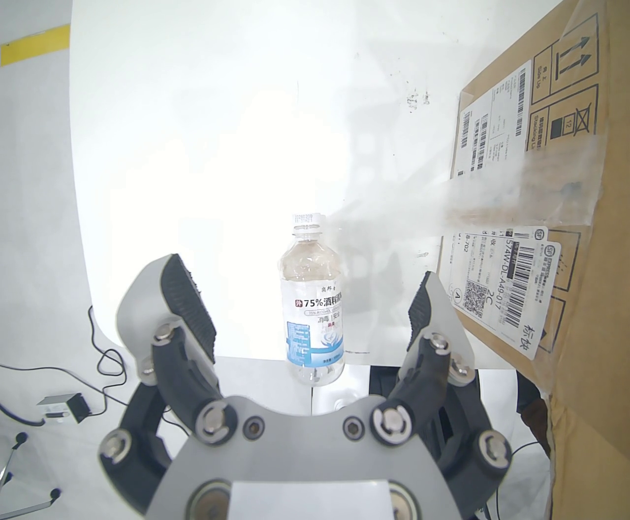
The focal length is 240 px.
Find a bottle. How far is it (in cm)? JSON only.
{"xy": [309, 268], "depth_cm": 21.5}
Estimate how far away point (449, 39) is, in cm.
22.6
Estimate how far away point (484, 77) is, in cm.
18.9
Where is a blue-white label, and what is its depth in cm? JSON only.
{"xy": [311, 306], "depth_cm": 21.5}
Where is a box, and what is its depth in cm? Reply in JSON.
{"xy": [545, 118], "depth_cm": 12.9}
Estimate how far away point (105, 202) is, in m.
0.28
